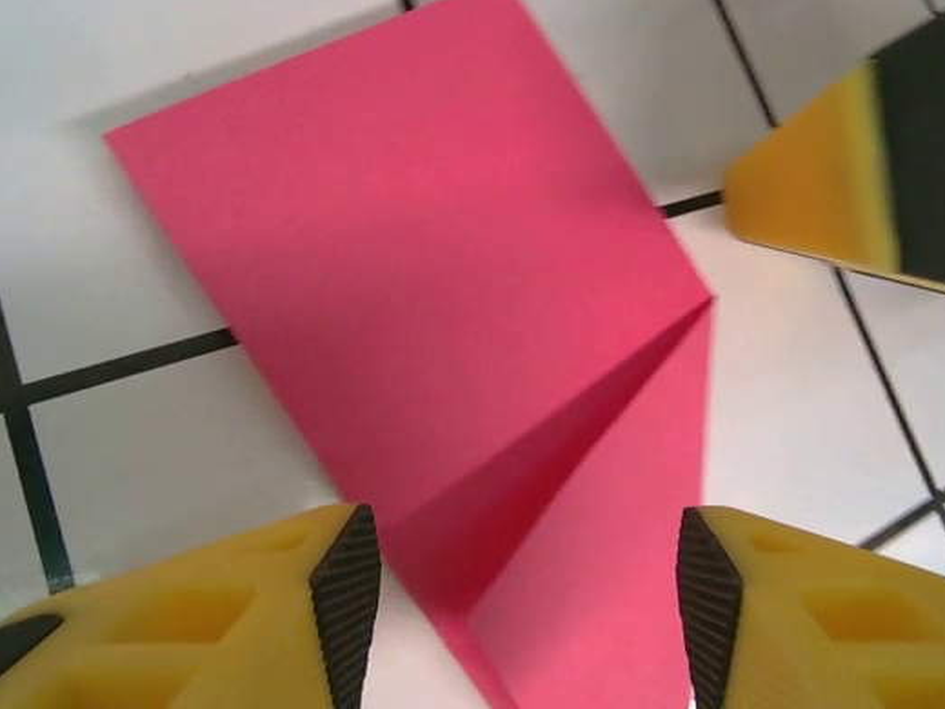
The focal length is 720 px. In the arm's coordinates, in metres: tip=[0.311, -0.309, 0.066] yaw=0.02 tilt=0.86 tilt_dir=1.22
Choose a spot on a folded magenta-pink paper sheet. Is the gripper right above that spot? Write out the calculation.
Folded magenta-pink paper sheet: pixel (431, 255)
Spot straight below the gripper: (415, 530)
Offset right in the image ≈ 0.000 m
Offset up in the image ≈ 0.058 m
Image right, in the arm's axes = (cos(yaw), sin(yaw)) = (cos(0.02), sin(0.02)) = (1.000, 0.020)
Image up, in the arm's axes = (-sin(yaw), cos(yaw)) = (-0.020, 1.000)
Move = offset right × image right + offset up × image up = 0.000 × (1.000, 0.020) + 0.058 × (-0.020, 1.000) = (-0.001, 0.058) m
Target = tip + move = (0.311, -0.309) + (-0.001, 0.058) = (0.310, -0.251) m
Length of the move = √((-0.001)² + 0.058²) = 0.058 m
Lined up (within 0.02 m)? 0.058 ≥ 0.02, so no
